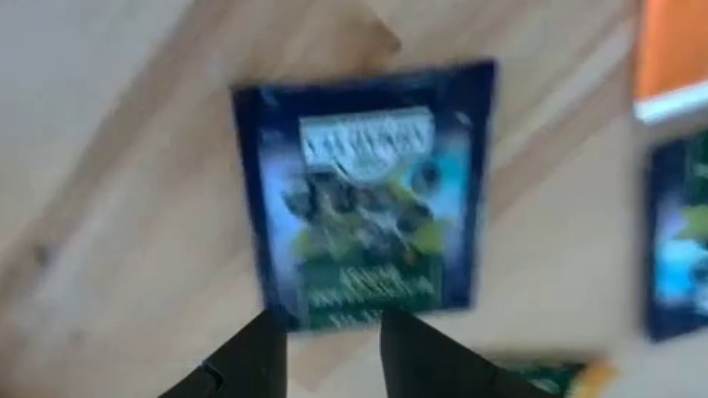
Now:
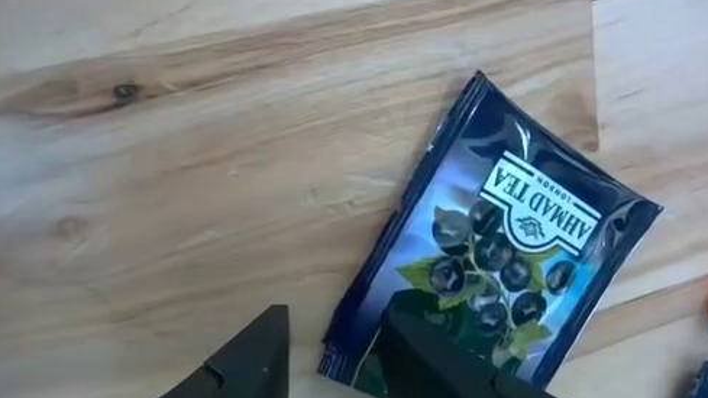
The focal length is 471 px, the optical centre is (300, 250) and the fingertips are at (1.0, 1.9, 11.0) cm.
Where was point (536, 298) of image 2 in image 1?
[413, 207]
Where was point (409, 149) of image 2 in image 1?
[226, 168]
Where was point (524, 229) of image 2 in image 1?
[362, 166]
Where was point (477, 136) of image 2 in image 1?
[270, 123]
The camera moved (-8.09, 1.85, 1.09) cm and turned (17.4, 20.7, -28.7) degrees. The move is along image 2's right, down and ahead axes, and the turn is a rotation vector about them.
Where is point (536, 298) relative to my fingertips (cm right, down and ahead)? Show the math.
In image 1: (413, 207)
Lens distortion: small
With the camera's turn undone = (413, 207) rotated by (-17.4, -20.7, 28.7) degrees = (218, 365)
Shift in x = 218 - 536 = -318 px
Pixels from centre = 218 - 300 = -82 px
Depth = (focal length * move right - pixels from centre * move ahead) / shift = (471 * (-8.09) - (-82) * 1.09) / (-318) = (-3810.39 - (-89.38)) / (-318) = -3721.01 / (-318) = 11.7 cm
Right of the camera = (x - centre x) * depth / focal length = (536 - 300) * 11.7 / 471 = 5.9 cm
Down from the camera = (y - centre y) * depth / focal length = (298 - 250) * 11.7 / 471 = 1.2 cm
From the fingertips = (right, down, depth) - fingertips = (5.9, 1.2, 11.7) - (1.0, 1.9, 11.0) = (4.9, -0.7, 0.7) cm
Is that point where the fingertips would close? maybe
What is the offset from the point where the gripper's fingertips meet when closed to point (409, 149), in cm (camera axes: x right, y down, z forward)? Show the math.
In image 1: (226, 168)
Lens distortion: small
With the camera's turn undone = (226, 168) rotated by (-17.4, -20.7, 28.7) degrees = (62, 233)
Shift in x = 62 - 409 = -347 px
Pixels from centre = 62 - 300 = -238 px
Depth = (focal length * move right - pixels from centre * move ahead) / shift = (471 * (-8.09) - (-238) * 1.09) / (-347) = (-3810.39 - (-259.42)) / (-347) = -3550.97 / (-347) = 10.2 cm
Right of the camera = (x - centre x) * depth / focal length = (409 - 300) * 10.2 / 471 = 2.4 cm
Down from the camera = (y - centre y) * depth / focal length = (149 - 250) * 10.2 / 471 = -2.2 cm
From the fingertips = (right, down, depth) - fingertips = (2.4, -2.2, 10.2) - (1.0, 1.9, 11.0) = (1.4, -4.1, -0.8) cm
Is that point where the fingertips would close? no
